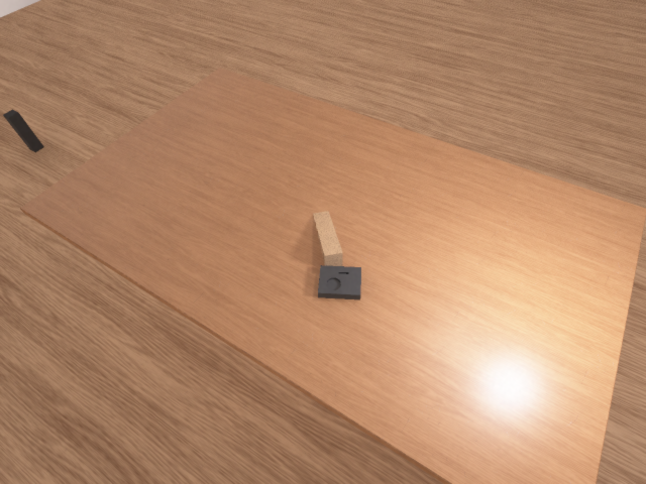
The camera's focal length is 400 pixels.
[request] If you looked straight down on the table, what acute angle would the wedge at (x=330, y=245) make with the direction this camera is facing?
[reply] 8°.
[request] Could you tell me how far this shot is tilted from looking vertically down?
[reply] 37°.
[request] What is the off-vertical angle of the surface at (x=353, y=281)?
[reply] 90°.
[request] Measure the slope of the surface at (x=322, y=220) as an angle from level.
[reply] 17°.
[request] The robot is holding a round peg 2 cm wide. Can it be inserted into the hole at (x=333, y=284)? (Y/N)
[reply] Y.
